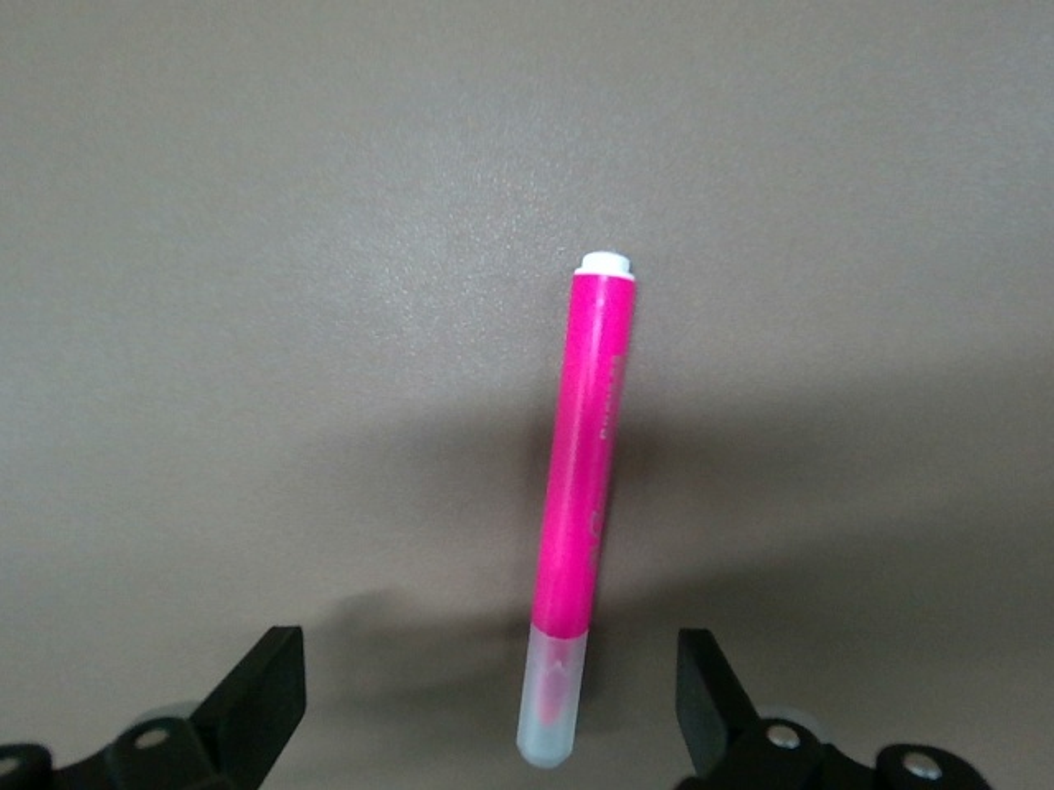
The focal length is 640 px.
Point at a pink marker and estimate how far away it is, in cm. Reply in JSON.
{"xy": [601, 288], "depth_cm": 14.9}
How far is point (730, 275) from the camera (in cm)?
15.9
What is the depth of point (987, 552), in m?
0.161
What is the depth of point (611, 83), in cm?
15.6
